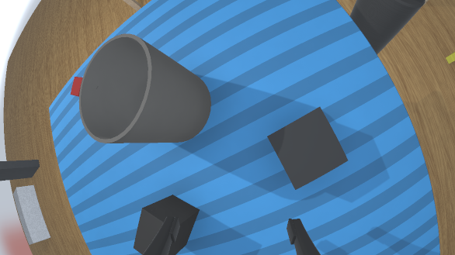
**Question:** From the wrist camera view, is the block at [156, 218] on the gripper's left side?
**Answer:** Yes.

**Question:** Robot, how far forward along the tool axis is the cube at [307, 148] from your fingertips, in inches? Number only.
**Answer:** 1.4

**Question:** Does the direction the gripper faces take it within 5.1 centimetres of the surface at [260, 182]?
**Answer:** Yes.

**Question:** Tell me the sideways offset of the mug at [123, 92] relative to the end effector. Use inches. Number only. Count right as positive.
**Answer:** -4.7

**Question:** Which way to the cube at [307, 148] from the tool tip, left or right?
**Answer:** right

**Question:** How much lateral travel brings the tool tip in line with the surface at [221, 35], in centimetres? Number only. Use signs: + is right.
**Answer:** -1.6

